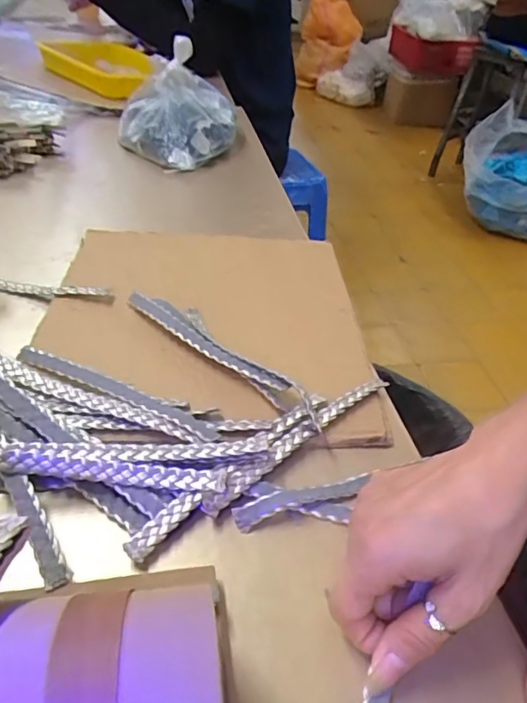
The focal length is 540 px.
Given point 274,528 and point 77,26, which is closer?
point 274,528

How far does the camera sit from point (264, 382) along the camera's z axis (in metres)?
0.385

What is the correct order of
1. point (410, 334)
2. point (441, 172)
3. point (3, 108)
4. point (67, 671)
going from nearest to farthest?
point (67, 671), point (3, 108), point (410, 334), point (441, 172)

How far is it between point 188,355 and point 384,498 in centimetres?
20.4

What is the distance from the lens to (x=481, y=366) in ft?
5.013

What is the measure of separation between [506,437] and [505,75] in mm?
2725

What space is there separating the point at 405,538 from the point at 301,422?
0.450 feet

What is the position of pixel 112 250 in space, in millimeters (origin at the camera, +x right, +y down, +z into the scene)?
(-142, -94, 510)

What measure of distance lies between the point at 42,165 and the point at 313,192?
2.702 feet

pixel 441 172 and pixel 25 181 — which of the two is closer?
pixel 25 181

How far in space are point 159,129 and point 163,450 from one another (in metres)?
0.497

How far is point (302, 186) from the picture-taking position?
1381 mm

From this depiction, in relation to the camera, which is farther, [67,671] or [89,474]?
[89,474]

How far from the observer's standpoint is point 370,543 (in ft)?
0.818

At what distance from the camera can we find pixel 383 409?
1.299 ft

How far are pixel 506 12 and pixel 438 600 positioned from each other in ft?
8.083

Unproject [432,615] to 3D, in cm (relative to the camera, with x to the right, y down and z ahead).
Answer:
(7.7, 12.0, 24.7)

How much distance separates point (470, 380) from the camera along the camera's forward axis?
1.507 metres

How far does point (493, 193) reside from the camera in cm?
195.3

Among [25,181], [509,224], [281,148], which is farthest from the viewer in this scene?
[509,224]

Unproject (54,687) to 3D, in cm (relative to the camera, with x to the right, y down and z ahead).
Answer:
(-5.8, 9.2, 14.9)

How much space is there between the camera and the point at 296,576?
29.9cm

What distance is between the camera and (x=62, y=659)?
15.6 centimetres
